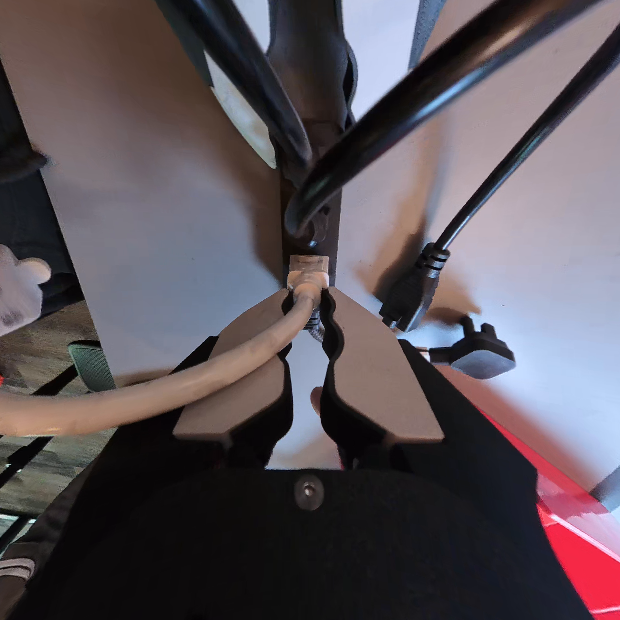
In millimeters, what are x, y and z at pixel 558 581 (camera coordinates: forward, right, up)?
(42, 40, -44)

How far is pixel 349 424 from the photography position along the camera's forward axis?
0.226ft

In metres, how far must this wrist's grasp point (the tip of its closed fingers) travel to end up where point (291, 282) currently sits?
0.012

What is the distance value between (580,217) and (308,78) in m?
0.197

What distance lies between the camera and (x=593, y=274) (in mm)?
190

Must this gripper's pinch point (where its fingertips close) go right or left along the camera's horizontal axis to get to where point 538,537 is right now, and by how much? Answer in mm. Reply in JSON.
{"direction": "right", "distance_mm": 42}

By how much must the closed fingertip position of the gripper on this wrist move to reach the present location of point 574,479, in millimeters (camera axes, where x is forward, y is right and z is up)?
(156, 307, -204)

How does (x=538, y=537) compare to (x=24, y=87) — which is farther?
(x=24, y=87)

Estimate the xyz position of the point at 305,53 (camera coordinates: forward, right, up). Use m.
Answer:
(0.146, -0.002, 0.144)

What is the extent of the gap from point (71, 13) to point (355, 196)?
0.628ft

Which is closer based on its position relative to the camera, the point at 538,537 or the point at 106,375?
the point at 538,537

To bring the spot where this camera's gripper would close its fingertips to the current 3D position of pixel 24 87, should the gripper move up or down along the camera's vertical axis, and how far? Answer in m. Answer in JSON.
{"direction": "up", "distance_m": 0.134}

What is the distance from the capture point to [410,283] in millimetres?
185

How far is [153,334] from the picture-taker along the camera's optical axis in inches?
9.97

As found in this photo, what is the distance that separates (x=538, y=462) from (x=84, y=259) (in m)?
0.457

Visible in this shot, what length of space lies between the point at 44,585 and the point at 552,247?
272 millimetres

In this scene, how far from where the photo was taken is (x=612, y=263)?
186 millimetres

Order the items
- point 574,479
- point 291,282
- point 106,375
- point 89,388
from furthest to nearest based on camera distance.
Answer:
point 89,388 → point 106,375 → point 574,479 → point 291,282

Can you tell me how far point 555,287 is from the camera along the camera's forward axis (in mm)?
198

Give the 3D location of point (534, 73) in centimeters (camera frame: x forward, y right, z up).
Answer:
(14.2, 12.3, 12.9)

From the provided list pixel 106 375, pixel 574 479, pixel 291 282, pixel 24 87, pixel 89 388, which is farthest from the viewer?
pixel 89 388

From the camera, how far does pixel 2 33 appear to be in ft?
0.504

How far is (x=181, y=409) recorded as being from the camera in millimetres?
69

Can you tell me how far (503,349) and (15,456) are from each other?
3.468 ft

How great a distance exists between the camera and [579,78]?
91 millimetres

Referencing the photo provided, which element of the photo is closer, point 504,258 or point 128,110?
point 128,110

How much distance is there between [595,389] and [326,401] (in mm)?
308
